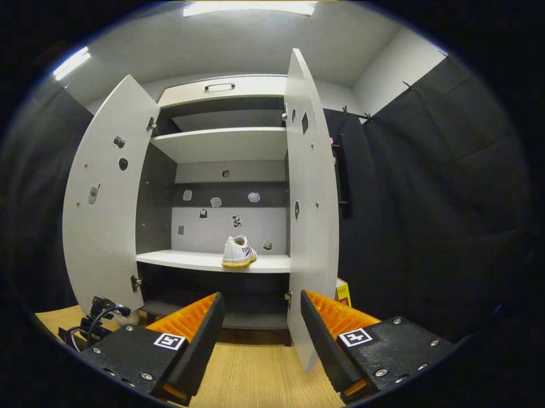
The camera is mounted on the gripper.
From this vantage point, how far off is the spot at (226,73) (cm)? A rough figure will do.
Roughly 163 centimeters.

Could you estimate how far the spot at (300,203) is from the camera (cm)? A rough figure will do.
Close to 35 centimeters.

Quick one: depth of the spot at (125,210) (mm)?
Roughly 394 millimeters.

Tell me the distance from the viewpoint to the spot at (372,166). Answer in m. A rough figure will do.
It's roughly 0.99 meters from the lens.

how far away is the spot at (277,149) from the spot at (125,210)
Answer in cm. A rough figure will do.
Roughly 59 centimeters.

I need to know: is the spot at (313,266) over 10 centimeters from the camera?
Yes

